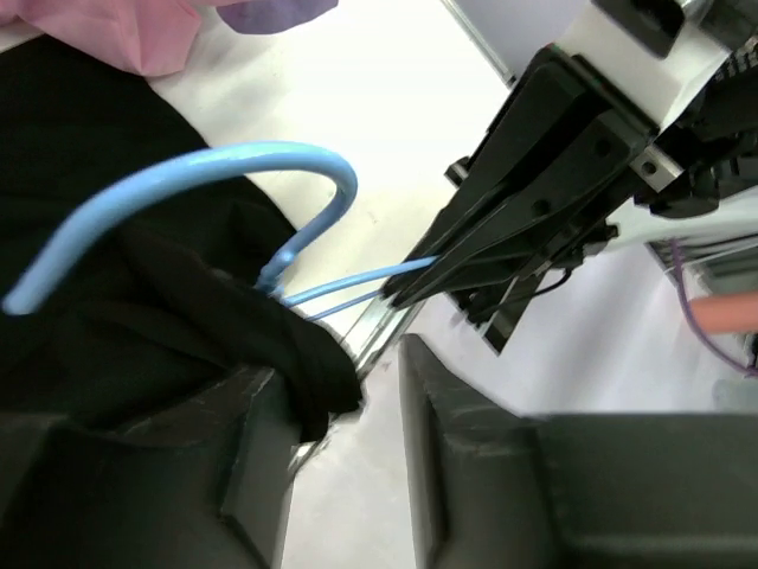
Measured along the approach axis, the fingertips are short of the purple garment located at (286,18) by 31.6 centimeters.
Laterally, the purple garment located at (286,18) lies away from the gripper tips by 6.4 centimeters to the left.
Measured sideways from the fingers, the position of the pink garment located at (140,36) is 17.5 centimeters to the left.
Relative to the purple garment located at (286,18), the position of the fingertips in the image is lower.
